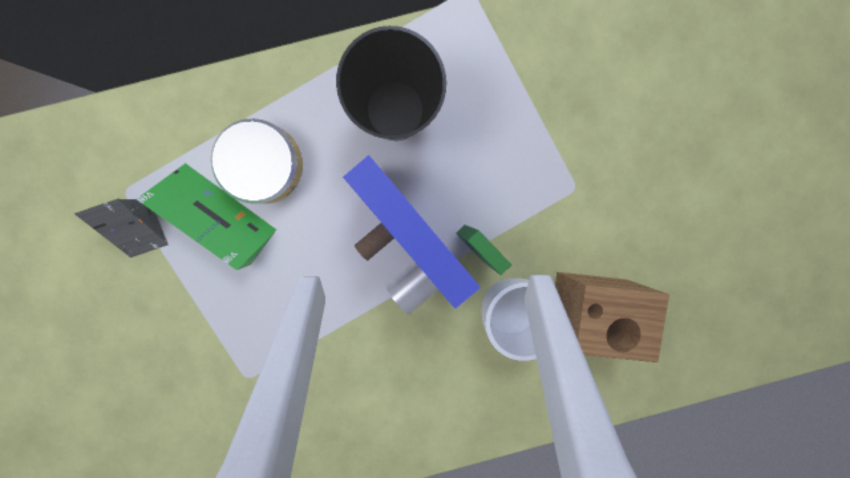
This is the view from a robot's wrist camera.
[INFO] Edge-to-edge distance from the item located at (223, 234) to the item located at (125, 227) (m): 0.009 meters
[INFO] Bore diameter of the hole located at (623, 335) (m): 0.034 meters
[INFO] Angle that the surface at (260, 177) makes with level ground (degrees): 0 degrees
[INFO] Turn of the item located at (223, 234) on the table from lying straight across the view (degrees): 37 degrees
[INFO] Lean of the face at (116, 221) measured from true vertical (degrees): 46 degrees
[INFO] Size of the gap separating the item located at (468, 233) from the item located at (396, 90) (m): 0.099 meters
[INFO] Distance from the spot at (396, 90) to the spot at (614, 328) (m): 0.348 meters
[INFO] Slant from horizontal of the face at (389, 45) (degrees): 82 degrees
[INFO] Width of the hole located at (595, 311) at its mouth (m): 0.015 meters
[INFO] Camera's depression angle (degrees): 84 degrees
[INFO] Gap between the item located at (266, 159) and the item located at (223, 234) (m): 0.008 meters
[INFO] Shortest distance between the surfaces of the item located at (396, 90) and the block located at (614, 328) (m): 0.211 meters
